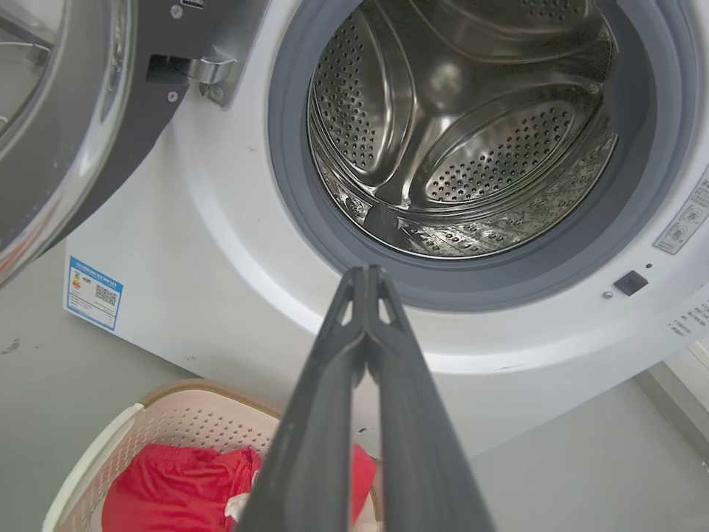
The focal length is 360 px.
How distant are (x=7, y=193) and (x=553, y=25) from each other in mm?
678

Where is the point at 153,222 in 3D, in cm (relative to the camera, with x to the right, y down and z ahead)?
(-20.6, -4.5, 38.3)

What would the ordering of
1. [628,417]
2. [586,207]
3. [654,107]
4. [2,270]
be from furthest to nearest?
1. [628,417]
2. [586,207]
3. [654,107]
4. [2,270]

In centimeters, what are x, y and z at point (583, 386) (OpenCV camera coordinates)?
(26.5, 14.1, 41.0)

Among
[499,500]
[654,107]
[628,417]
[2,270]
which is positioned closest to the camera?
[2,270]

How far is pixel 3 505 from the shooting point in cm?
37.6

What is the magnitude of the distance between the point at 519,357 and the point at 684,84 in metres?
0.298

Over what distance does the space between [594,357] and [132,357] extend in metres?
0.598

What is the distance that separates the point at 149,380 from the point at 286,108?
43.2 cm

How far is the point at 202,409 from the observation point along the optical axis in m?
0.437

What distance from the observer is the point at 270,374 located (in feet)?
1.660

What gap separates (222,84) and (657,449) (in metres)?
1.536

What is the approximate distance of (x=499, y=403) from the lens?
45.3 centimetres

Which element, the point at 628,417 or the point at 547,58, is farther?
the point at 628,417

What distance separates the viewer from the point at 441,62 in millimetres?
591

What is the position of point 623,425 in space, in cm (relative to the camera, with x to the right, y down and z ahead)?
(84.1, 50.3, 109.2)

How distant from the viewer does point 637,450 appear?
1040mm

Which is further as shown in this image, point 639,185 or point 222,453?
point 222,453

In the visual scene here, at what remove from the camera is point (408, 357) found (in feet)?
0.246

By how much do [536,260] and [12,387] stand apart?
0.630 metres

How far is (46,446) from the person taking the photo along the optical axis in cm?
42.7

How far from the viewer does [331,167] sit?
741mm

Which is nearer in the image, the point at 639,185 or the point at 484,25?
the point at 639,185
